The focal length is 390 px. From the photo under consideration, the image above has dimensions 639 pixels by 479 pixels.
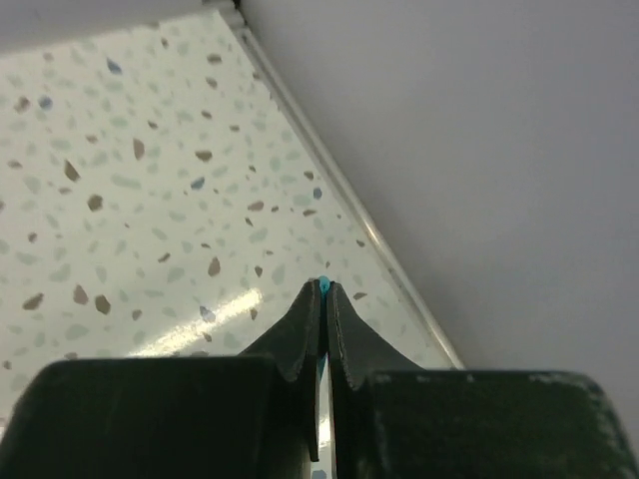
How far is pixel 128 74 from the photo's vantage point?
479 mm

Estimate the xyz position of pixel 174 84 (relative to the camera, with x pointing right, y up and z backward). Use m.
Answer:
(-0.194, 0.204, -0.493)

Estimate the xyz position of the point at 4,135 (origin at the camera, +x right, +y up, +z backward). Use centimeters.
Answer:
(-34.7, 11.9, -41.7)

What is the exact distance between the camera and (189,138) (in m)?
0.476

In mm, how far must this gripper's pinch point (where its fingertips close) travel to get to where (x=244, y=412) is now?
118

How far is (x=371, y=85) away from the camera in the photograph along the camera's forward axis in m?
0.447

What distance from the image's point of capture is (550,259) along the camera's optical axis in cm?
35.2

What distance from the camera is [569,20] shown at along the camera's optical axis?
26.0 cm

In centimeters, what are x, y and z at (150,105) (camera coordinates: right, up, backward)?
(-21.6, 17.1, -47.5)

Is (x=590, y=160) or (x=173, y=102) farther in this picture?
(x=173, y=102)

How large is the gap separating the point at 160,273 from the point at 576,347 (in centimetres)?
42.5

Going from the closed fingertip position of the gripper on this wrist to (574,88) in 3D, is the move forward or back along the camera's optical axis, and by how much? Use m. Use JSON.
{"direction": "forward", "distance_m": 0.126}

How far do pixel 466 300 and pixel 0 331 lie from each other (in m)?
0.485

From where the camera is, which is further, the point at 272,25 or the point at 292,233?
the point at 272,25

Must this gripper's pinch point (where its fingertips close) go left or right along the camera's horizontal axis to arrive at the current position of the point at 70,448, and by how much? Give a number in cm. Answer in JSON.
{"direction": "left", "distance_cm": 1.8}

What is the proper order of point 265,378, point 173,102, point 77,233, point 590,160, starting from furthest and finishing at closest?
point 173,102
point 77,233
point 590,160
point 265,378

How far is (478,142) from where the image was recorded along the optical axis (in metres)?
0.361

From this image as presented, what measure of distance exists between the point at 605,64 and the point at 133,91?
47.8 cm

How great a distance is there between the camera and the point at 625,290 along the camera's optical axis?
1.012ft

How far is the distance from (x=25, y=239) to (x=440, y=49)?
0.443 meters

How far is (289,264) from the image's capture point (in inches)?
18.18

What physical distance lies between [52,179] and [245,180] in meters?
0.205

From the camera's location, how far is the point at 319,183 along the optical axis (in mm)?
508

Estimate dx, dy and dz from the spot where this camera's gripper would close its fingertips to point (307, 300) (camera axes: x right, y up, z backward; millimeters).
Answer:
(-5, 1, 29)

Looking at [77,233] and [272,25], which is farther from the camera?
[272,25]

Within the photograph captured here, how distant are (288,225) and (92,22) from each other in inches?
14.05

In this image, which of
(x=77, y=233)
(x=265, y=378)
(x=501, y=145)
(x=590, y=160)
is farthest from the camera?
(x=77, y=233)
